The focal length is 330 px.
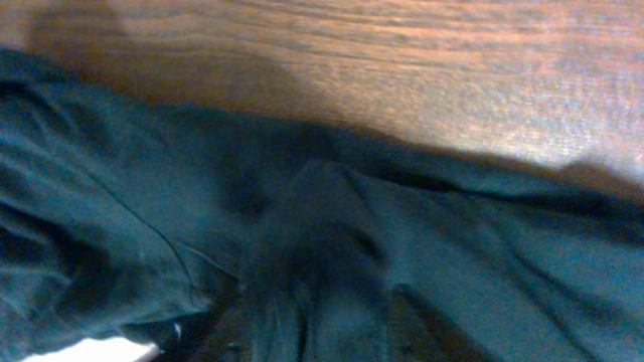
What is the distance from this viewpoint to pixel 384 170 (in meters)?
0.14

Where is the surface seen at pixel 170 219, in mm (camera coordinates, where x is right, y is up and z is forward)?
(-67, -18, 147)

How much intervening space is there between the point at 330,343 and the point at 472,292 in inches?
2.53

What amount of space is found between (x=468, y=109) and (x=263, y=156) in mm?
88

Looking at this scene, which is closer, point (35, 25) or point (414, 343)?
point (414, 343)

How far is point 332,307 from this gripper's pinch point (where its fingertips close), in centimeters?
4.9

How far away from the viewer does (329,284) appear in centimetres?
14.0

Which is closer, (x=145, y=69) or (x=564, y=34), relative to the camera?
(x=564, y=34)

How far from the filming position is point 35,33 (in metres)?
0.16

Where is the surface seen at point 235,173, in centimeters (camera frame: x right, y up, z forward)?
(-3.6, 0.3, 14.0)

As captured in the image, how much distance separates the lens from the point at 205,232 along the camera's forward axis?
14.8cm

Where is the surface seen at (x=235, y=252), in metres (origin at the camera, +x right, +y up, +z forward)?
(-0.038, -0.033, 0.149)

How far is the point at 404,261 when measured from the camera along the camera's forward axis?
139 mm

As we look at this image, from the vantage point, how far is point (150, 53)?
0.15 metres

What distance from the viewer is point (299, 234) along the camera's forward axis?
0.14m

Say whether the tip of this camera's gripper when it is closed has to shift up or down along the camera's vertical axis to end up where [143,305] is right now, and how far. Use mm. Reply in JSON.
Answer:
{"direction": "down", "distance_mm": 27}

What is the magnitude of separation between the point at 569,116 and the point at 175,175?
0.534ft

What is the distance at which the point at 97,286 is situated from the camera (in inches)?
6.36

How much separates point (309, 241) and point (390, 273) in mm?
37

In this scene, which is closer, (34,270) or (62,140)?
(62,140)

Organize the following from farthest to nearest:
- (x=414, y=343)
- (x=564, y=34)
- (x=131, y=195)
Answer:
(x=131, y=195)
(x=564, y=34)
(x=414, y=343)

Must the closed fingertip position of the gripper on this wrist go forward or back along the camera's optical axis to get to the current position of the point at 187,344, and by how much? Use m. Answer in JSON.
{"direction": "back", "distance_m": 0.035}

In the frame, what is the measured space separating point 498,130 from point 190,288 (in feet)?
0.51

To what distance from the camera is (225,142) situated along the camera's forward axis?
0.456ft

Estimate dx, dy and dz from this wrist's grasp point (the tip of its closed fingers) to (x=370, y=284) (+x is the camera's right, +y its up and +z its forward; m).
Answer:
(0.022, -0.009, 0.044)

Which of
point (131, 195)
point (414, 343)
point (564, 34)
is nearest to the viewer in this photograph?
point (414, 343)
